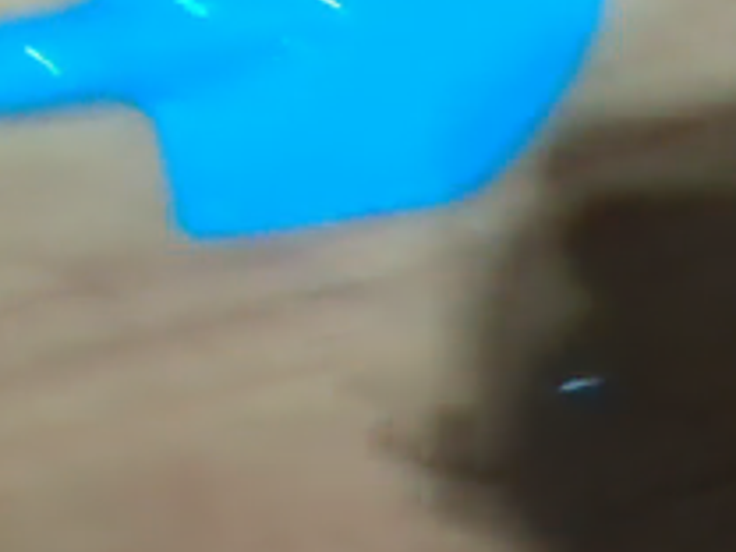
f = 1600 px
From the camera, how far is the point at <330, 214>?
about 40.3 centimeters
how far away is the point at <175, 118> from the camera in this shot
about 40.6 centimeters
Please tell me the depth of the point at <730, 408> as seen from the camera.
about 42.3 centimeters
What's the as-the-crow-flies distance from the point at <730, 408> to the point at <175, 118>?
about 16.4 centimeters
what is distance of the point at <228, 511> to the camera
about 44.0 centimeters
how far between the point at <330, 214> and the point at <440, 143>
about 3.3 centimeters
